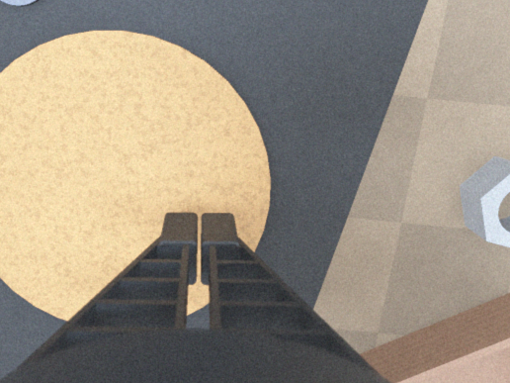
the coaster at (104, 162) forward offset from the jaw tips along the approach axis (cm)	1.4
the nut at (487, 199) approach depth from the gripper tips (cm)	0.5
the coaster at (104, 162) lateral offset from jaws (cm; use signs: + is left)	3.1
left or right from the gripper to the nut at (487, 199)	right
